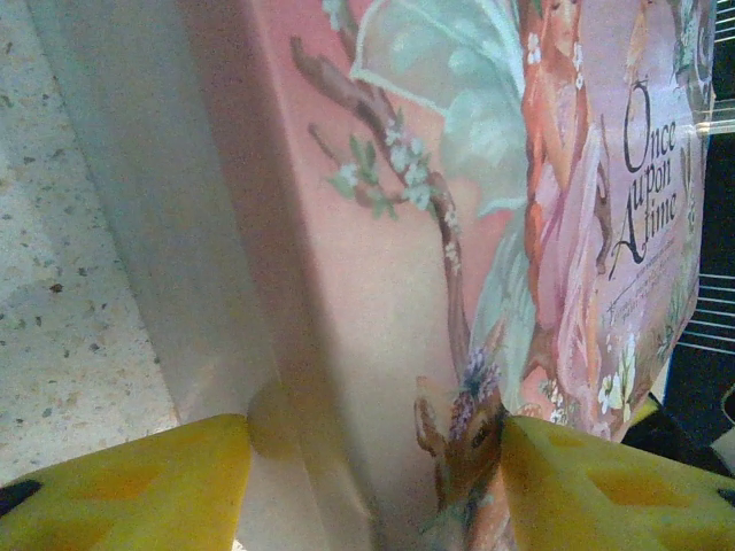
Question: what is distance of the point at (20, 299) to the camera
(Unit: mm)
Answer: 104 millimeters or so.

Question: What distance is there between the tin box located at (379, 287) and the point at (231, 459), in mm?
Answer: About 46 millimeters.

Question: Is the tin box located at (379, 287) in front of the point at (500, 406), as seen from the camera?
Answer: yes

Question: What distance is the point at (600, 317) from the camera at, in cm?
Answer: Somewhere near 13.4 centimeters.

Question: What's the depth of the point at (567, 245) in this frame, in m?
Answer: That's 0.109 meters.

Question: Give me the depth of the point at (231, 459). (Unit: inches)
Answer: The camera is 3.3 inches from the point at (231, 459).

